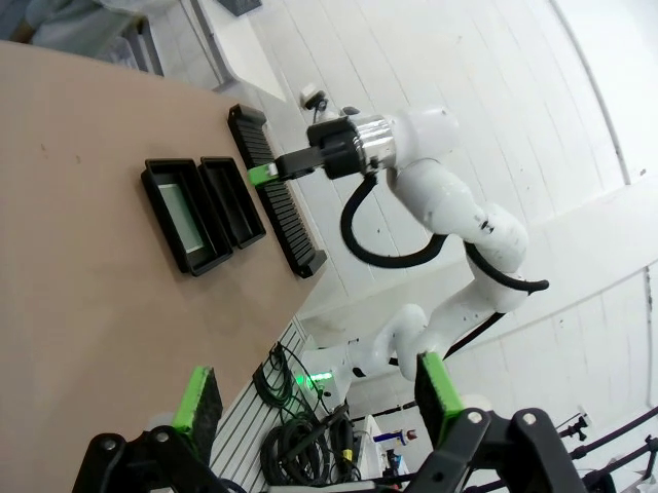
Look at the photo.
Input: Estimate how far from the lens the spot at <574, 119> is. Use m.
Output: 1.790 meters
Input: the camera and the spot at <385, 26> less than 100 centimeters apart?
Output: No
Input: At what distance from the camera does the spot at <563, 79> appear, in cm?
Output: 174.7 centimeters
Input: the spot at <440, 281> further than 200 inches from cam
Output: No
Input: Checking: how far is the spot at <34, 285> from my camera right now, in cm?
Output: 28.8 centimeters
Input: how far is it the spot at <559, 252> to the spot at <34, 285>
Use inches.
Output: 91.0 inches
